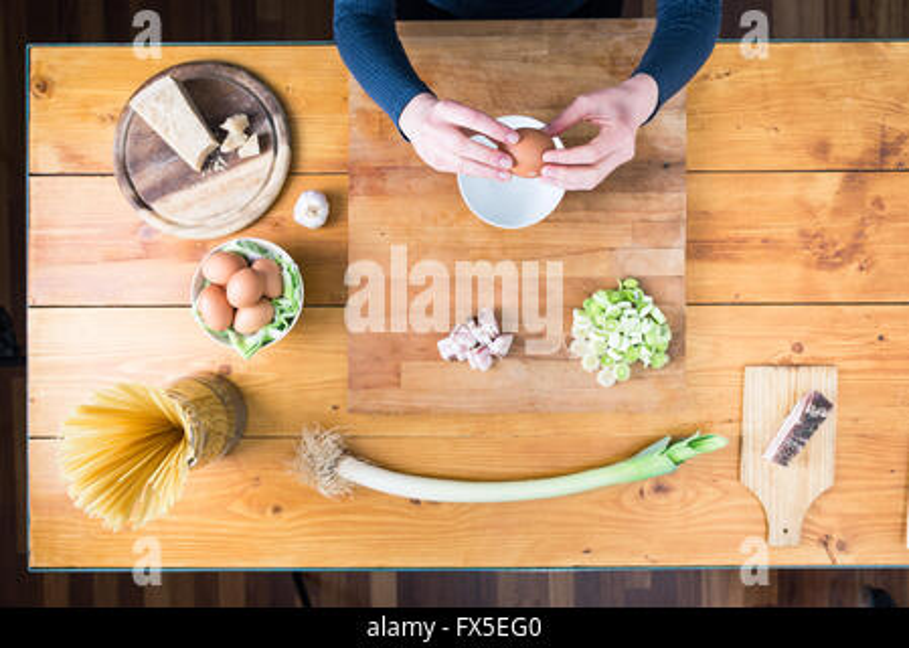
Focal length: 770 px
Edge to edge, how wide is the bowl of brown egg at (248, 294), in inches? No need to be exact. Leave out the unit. 6
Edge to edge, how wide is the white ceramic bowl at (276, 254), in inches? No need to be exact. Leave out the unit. 6
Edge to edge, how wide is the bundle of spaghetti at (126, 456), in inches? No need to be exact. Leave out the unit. 7
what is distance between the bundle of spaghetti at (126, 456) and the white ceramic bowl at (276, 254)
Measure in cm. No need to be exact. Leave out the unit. 30
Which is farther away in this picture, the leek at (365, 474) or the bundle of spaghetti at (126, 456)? leek
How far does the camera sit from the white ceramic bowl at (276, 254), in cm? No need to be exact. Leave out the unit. 99
